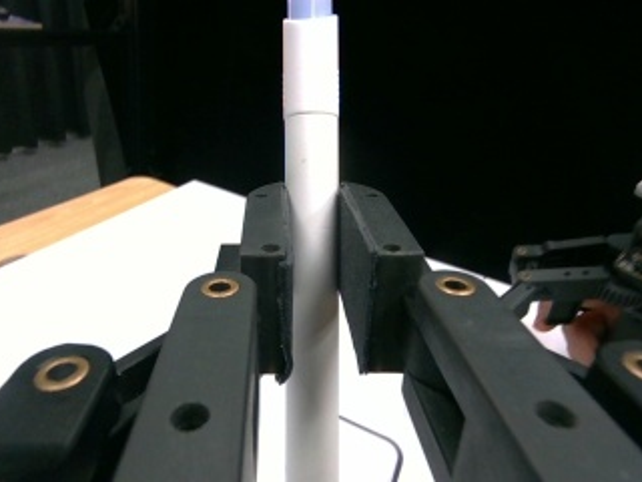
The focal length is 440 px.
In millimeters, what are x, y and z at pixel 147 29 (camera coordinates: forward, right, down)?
(966, -401, -490)

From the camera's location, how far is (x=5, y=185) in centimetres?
174.9

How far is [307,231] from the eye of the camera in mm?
108

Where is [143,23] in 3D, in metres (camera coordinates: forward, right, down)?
(0.958, -0.408, -0.501)

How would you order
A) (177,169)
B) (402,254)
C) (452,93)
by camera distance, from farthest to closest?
(177,169) > (452,93) > (402,254)

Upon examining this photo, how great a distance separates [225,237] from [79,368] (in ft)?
1.32

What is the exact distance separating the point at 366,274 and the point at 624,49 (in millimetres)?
609

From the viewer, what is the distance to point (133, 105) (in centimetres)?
109.9

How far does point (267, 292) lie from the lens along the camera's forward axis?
0.265ft

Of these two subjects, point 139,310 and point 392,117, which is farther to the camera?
point 392,117

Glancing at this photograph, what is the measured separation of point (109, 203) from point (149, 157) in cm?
66.3

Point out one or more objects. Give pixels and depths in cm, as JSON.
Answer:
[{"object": "tube", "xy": [311, 201], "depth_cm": 10.8}]

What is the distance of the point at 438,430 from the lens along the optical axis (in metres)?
0.07

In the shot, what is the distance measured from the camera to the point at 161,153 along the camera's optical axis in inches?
43.07

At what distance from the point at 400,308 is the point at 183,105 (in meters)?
1.01

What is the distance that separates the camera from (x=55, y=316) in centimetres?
32.0

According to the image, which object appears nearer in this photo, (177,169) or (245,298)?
(245,298)

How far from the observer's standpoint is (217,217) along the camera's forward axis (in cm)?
48.9
